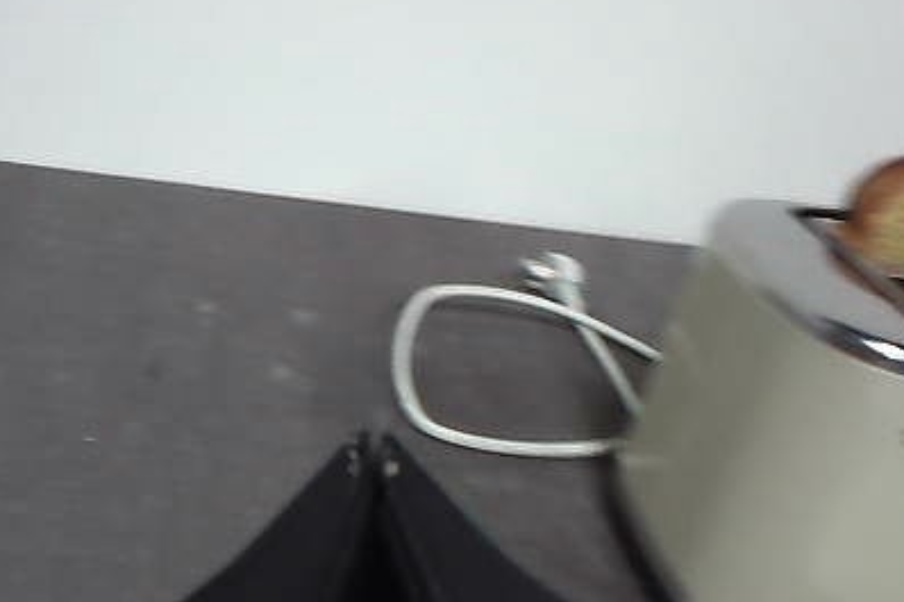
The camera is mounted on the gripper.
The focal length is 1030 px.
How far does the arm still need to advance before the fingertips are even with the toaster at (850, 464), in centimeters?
24.0 cm

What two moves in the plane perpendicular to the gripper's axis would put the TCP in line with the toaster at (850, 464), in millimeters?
right by 189 mm, then down by 147 mm

